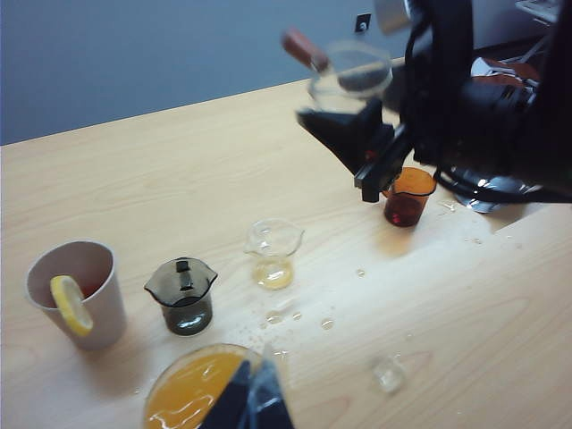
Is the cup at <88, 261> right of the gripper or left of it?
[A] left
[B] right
A

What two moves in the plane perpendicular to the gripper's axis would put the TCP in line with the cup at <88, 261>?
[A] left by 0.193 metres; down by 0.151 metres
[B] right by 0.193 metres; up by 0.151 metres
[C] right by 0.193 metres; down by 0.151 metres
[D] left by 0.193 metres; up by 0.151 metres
A

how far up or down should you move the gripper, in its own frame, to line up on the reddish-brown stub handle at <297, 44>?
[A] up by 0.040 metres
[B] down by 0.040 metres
A

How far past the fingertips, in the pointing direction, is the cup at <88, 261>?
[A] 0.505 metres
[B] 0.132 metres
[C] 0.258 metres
C

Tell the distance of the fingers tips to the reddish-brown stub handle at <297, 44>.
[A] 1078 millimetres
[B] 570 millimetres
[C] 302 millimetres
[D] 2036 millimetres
C

